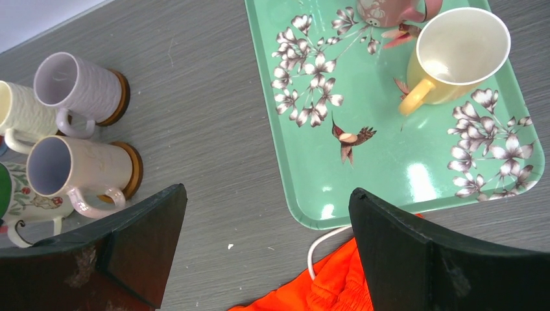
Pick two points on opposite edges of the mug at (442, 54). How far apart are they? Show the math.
Actual size ≈ 7.8 cm
Edges: (424, 28), (468, 90)
Apparent size = √((468 − 424)² + (90 − 28)²) = 76 px
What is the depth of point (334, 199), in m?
0.391
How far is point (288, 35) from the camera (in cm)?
43.6
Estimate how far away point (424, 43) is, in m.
0.306
